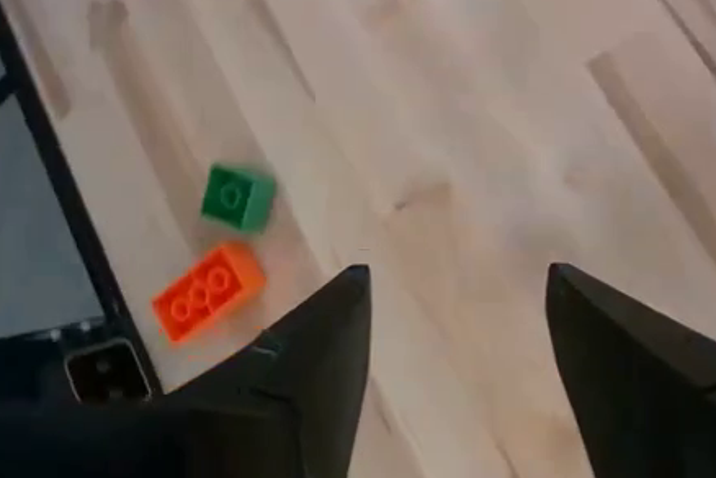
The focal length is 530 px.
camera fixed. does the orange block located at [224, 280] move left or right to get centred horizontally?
Right
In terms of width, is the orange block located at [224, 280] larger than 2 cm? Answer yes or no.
Yes
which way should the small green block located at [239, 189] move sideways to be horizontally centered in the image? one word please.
Right
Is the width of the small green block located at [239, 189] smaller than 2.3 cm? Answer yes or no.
No
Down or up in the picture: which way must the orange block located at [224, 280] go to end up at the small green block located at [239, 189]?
Up
